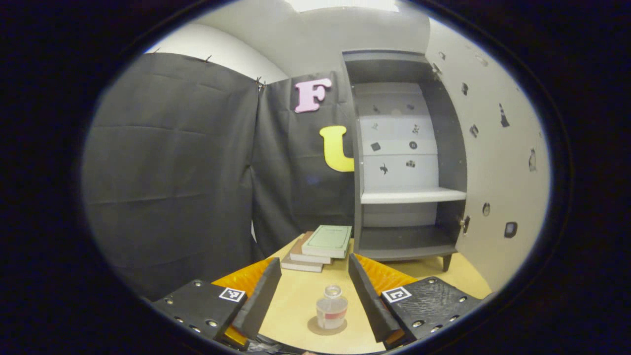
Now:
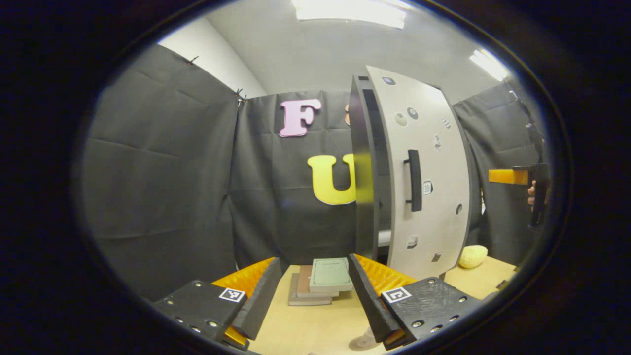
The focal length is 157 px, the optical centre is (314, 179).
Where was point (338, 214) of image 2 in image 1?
[347, 180]
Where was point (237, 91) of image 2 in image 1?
[257, 79]
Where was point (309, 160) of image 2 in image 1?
[321, 131]
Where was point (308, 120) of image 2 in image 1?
[320, 97]
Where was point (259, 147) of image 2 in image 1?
[277, 123]
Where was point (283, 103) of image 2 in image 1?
[297, 85]
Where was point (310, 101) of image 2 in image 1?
[321, 81]
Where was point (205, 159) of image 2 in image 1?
[229, 136]
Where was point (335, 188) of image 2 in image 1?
[345, 156]
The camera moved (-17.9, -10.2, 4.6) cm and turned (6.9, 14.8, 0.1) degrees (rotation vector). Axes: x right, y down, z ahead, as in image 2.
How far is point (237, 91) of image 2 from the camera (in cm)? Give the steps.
Same point in image 1: (257, 79)
Lens distortion: too large to triangulate
Estimated depth ≈ 103.4 cm
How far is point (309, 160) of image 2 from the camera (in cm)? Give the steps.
Same point in image 1: (321, 131)
Lens distortion: too large to triangulate
Estimated depth ≈ 94.4 cm
